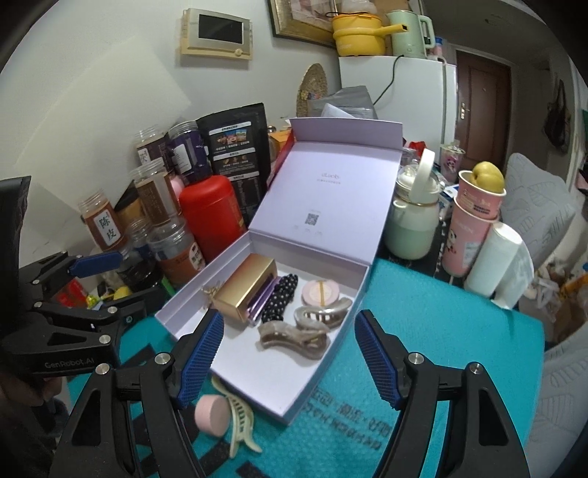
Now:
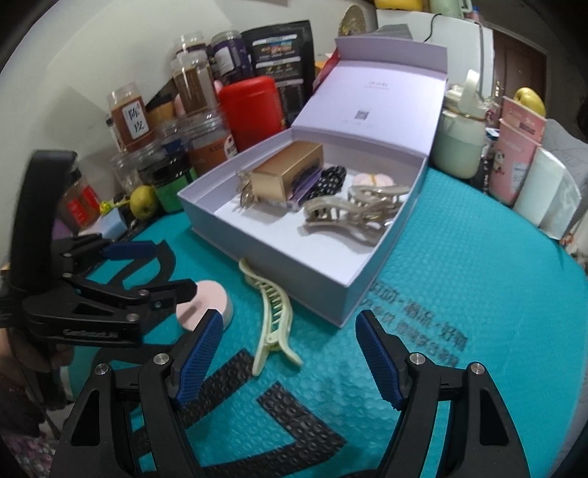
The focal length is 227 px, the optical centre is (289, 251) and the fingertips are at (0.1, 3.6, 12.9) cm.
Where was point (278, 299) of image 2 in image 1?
[241, 409]
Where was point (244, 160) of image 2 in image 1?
[206, 277]
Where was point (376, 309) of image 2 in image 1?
[315, 410]
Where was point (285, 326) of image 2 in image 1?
[248, 428]
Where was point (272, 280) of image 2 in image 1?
[236, 395]
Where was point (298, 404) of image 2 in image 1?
[263, 473]
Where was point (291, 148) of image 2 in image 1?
[247, 264]
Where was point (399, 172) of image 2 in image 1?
[346, 278]
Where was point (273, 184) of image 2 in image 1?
[232, 309]
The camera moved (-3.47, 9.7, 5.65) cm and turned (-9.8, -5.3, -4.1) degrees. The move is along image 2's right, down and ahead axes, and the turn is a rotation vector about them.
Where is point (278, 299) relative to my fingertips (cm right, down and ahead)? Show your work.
In image 1: (241, 409)
Lens distortion: too large to triangulate
Estimated depth ≈ 17.6 cm
Right of the camera = (x - centre x) × depth / focal length = (278 - 289) × 17.6 / 227 = -0.9 cm
Down from the camera = (y - centre y) × depth / focal length = (299 - 251) × 17.6 / 227 = 3.7 cm
Offset = (right, down, depth) - fingertips = (-0.9, 3.7, 17.6) - (0.1, 3.6, 12.9) = (-1.0, 0.1, 4.7) cm
Between the fingers? no
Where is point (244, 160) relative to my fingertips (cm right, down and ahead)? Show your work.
In image 1: (206, 277)
Lens distortion: too large to triangulate
Estimated depth ≈ 29.9 cm
Right of the camera ≈ -6.3 cm
Down from the camera ≈ -12.8 cm
Offset = (right, down, depth) - fingertips = (-6.3, -12.8, 29.9) - (0.1, 3.6, 12.9) = (-6.4, -16.4, 17.0) cm
Between the fingers? no
